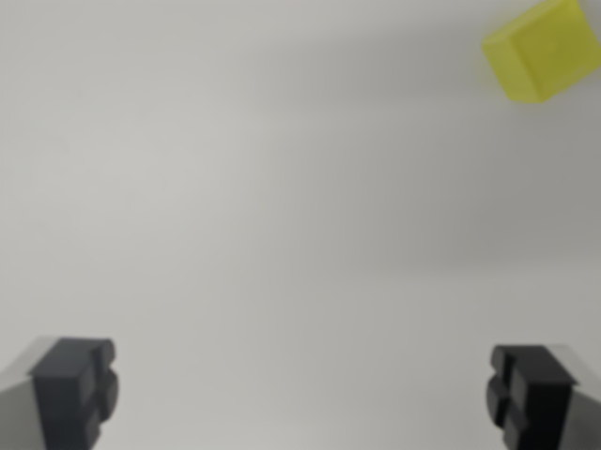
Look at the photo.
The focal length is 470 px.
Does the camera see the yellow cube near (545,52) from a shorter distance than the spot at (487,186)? yes
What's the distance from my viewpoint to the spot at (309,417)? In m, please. 0.475 m
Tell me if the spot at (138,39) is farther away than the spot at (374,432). no
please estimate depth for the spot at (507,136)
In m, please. 0.398 m
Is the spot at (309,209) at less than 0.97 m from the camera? yes
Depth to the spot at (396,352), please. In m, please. 0.454 m
